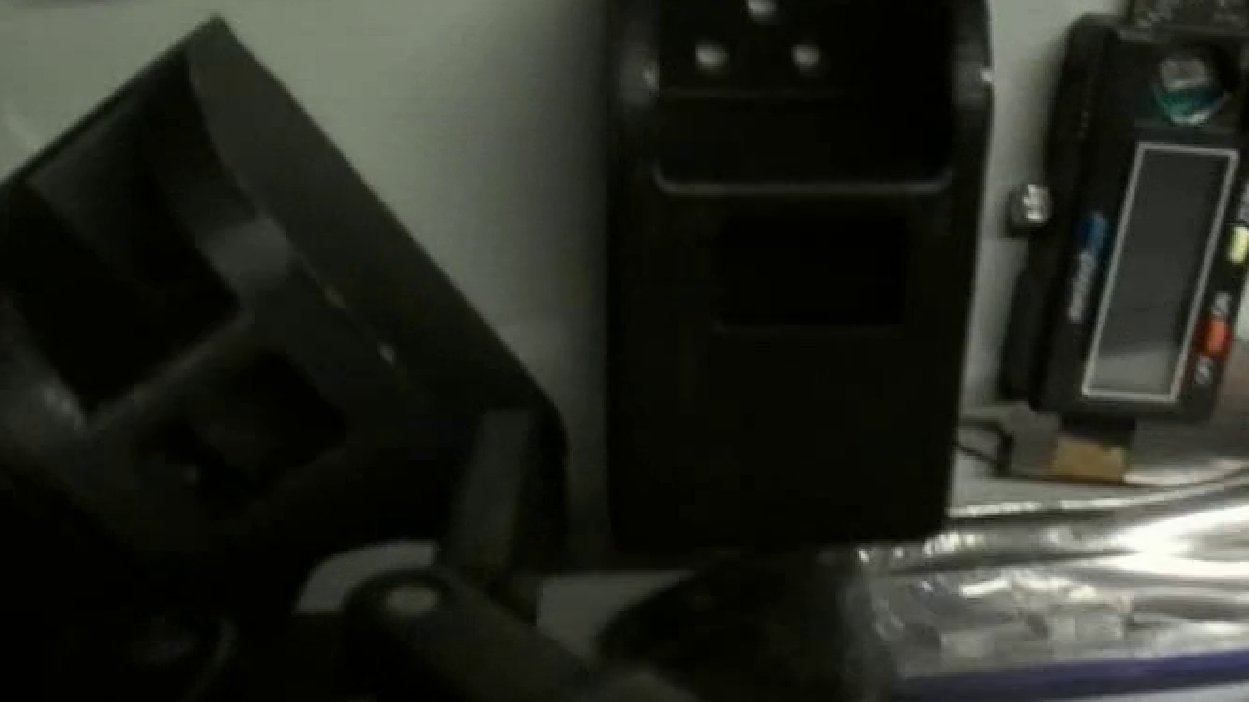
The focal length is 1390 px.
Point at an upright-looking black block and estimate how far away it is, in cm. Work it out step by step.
Position in the image: (791, 341)
Endpoints: (606, 222), (981, 222)
Span in the image = 981 - 606 = 375 px
Real span ≈ 4.6 cm
Depth = focal length × real span / span in the image = 1390 × 4.6 / 375 = 17.1 cm
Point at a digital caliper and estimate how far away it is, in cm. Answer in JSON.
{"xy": [1162, 245], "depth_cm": 20.5}
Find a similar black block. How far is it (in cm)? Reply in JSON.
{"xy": [252, 280], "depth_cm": 16.7}
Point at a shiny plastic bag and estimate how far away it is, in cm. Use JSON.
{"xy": [1106, 606], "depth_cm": 21.5}
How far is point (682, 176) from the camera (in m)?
0.164
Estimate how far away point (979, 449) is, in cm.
22.8
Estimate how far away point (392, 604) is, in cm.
11.3
